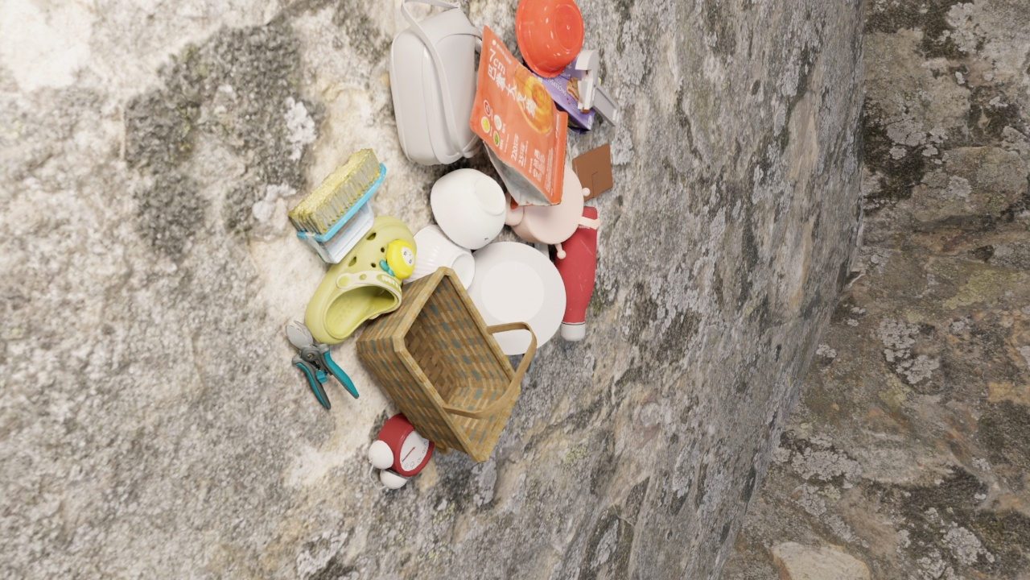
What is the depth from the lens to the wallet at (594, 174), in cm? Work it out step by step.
Opposite edges: (588, 151), (608, 190)
Real span parallel to the image plane ~ 8.0 cm
Apparent span = sqrt((608 - 588)**2 + (190 - 151)**2) = 44 px
Focal length ~ 740 px
Distance from the camera = focal length * real span / apparent span = 740 * 8.0 / 44 = 134.5 cm
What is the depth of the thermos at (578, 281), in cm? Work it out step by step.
Opposite edges: (585, 206), (577, 341)
Real span parallel to the image plane ~ 23.9 cm
Apparent span = sqrt((585 - 577)**2 + (341 - 206)**2) = 135 px
Distance from the camera = focal length * real span / apparent span = 740 * 23.9 / 135 = 131.0 cm
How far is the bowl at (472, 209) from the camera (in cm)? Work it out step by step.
Opposite edges: (468, 168), (468, 249)
Real span parallel to the image plane ~ 11.2 cm
Apparent span = 249 - 168 = 81 px
Distance from the camera = focal length * real span / apparent span = 740 * 11.2 / 81 = 102.3 cm
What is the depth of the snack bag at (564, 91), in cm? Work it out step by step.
Opposite edges: (560, 73), (589, 130)
Real span parallel to the image plane ~ 10.2 cm
Apparent span = sqrt((589 - 560)**2 + (130 - 73)**2) = 64 px
Distance from the camera = focal length * real span / apparent span = 740 * 10.2 / 64 = 117.9 cm
